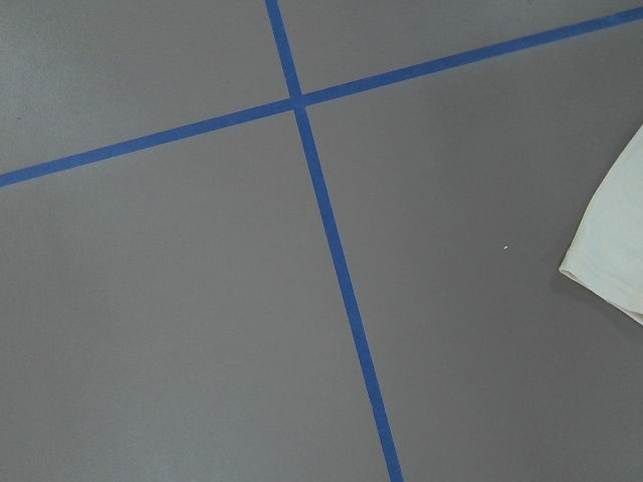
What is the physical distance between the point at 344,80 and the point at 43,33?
0.830ft

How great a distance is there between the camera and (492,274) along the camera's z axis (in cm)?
37.7

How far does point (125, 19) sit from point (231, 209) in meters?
0.18

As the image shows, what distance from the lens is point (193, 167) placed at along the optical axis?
0.38 meters

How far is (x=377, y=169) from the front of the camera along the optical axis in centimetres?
38.0

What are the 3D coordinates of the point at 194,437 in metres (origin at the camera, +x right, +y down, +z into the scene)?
(-0.103, 0.156, 0.376)

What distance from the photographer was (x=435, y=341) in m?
0.38

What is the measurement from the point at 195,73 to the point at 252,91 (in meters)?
0.05

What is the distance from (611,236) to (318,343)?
0.816 ft

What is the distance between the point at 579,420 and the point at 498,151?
0.23 meters

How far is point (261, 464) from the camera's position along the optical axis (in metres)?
0.38

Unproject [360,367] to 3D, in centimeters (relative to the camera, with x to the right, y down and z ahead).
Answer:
(3.1, 9.9, 37.6)

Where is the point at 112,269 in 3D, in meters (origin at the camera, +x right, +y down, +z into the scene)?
(-0.171, 0.021, 0.380)

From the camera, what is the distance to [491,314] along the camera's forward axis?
376 mm

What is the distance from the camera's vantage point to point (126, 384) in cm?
37.8

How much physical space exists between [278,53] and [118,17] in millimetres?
137

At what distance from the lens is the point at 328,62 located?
0.38 metres

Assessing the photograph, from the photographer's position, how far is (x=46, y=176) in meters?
0.38
